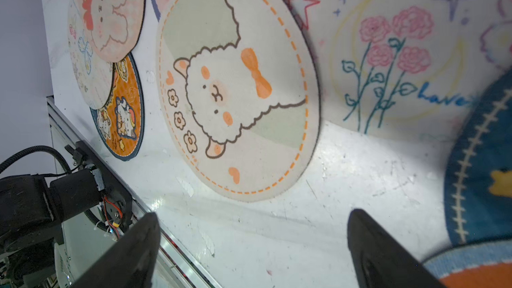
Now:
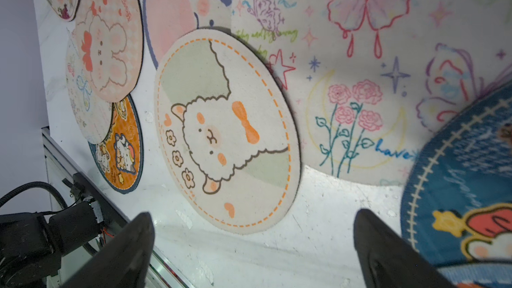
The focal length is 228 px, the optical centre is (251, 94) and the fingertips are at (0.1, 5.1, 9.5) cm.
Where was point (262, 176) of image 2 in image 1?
[273, 136]
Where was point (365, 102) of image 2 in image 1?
[408, 37]
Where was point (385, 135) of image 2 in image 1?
[433, 77]
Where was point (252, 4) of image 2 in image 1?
out of view
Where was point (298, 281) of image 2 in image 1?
[309, 254]
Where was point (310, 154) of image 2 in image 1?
[332, 107]
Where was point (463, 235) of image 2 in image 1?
out of view
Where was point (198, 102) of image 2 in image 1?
[203, 53]
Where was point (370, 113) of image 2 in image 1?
[414, 50]
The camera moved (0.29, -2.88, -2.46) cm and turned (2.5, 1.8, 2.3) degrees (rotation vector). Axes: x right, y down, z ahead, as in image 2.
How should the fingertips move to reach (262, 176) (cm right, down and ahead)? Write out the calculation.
In image 1: (273, 136)
Lens distortion: small, but non-square pixels can throw off triangulation
Estimated depth ≈ 19.2 cm
Right of the camera ≈ 0.9 cm
Down from the camera ≈ 6.4 cm
From the fingertips = (right, down, depth) − fingertips = (0.9, 6.4, 19.2) − (0.1, 5.1, 9.5) = (0.8, 1.3, 9.7) cm
Between the fingers? no
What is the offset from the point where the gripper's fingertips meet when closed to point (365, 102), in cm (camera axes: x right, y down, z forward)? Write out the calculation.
In image 1: (408, 37)
Lens distortion: small
Without the rotation = (408, 37) rotated by (-2.5, -1.8, -2.3) degrees = (394, 43)
Parallax in y = 43 − 102 = -59 px
Pixels from centre = 43 − 94 = -51 px
Depth = (focal length × move down − pixels from centre × move ahead) ÷ parallax = (228 × (-2.88) − (-51) × (-2.46)) ÷ (-59) = (-656.64 − 125.46) ÷ (-59) = -782.1 ÷ (-59) = 13.3 cm
Right of the camera = (x − centre x) × depth ÷ focal length = (365 − 251) × 13.3 ÷ 228 = 6.7 cm
Down from the camera = (y − centre y) × depth ÷ focal length = (102 − 94) × 13.3 ÷ 228 = 0.5 cm
From the fingertips = (right, down, depth) − fingertips = (6.7, 0.5, 13.3) − (0.1, 5.1, 9.5) = (6.6, -4.6, 3.8) cm
Between the fingers? no
